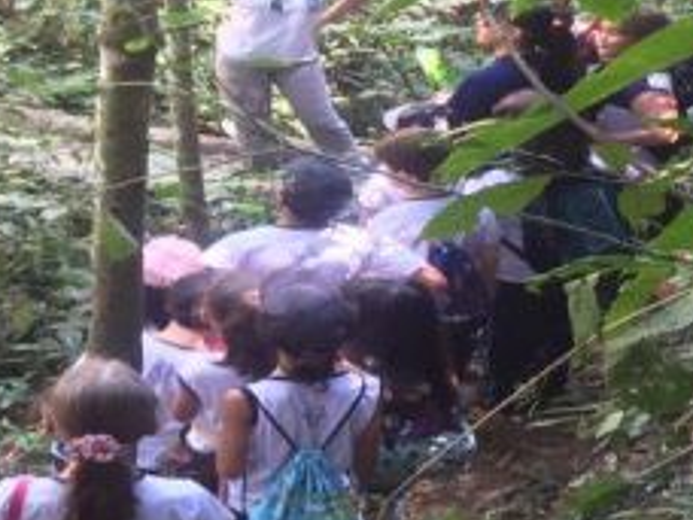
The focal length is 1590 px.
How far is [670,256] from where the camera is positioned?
2046 mm

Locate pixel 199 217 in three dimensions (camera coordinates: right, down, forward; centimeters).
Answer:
(-61, -18, 656)

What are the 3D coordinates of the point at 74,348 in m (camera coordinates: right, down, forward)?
(-1.14, 0.37, 6.62)

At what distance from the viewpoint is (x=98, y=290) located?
4641 millimetres

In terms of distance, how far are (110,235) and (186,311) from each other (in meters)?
0.99

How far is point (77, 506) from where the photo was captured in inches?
139

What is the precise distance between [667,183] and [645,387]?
49 cm

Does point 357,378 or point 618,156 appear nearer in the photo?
point 618,156

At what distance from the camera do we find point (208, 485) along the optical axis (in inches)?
192

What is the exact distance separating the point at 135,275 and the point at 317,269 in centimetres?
64

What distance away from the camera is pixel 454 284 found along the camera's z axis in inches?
237

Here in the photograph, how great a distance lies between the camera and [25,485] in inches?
143

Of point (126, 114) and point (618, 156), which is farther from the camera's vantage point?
point (126, 114)

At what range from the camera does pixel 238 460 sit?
173 inches

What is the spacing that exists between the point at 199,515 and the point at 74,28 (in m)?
8.51

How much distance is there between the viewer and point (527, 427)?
6.16 metres

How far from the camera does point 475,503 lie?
557 centimetres

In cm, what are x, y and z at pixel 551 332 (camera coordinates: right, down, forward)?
(75, 27, 614)

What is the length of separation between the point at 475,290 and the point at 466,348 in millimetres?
230

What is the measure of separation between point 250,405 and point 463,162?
2.75 m

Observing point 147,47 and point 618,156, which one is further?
point 147,47
